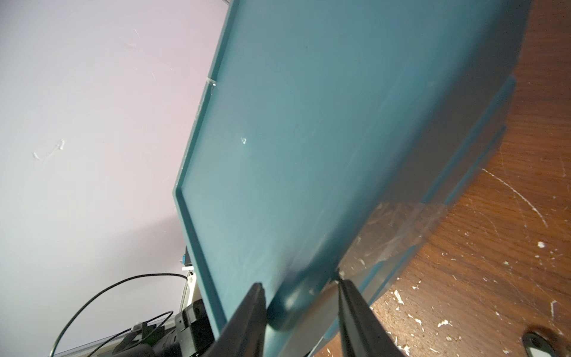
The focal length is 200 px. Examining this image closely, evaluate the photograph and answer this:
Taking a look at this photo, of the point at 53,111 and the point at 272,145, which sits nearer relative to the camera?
the point at 272,145

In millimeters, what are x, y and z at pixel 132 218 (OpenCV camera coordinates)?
(-452, 104, 570)

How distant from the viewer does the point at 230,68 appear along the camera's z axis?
0.527 feet

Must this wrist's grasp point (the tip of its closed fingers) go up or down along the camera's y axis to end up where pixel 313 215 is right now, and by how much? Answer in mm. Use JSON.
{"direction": "up", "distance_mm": 36}

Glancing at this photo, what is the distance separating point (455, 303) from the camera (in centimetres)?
21.7

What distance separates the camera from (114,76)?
1.545 feet

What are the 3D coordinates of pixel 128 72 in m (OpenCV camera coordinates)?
(-0.396, -0.242, 0.484)

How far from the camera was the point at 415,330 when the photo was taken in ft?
0.781

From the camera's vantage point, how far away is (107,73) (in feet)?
1.517

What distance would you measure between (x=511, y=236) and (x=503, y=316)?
2.85 inches

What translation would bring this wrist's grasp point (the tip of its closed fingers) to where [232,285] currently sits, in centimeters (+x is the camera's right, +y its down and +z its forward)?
(-4.0, 0.9, 2.6)

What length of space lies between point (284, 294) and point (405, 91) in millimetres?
85

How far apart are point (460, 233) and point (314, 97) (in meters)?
0.240

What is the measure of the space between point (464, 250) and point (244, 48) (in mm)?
286

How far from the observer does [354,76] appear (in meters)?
0.077

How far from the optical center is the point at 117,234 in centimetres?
55.8

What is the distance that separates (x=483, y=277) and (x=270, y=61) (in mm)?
279

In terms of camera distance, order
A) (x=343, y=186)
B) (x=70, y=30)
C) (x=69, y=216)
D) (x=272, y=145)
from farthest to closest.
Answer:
(x=69, y=216)
(x=70, y=30)
(x=272, y=145)
(x=343, y=186)

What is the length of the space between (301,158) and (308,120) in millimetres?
17

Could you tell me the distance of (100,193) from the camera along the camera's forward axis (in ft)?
1.675

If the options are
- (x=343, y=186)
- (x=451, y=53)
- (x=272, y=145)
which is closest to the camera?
(x=451, y=53)

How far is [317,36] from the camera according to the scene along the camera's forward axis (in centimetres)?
9.4

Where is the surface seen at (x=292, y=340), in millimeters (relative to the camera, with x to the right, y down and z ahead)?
(1, 68, 90)

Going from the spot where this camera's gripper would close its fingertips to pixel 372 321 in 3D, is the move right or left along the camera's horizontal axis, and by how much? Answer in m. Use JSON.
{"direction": "right", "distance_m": 0.022}

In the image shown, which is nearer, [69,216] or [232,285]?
[232,285]

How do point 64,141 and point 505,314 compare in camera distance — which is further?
point 64,141

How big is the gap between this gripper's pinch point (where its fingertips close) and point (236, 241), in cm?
5.1
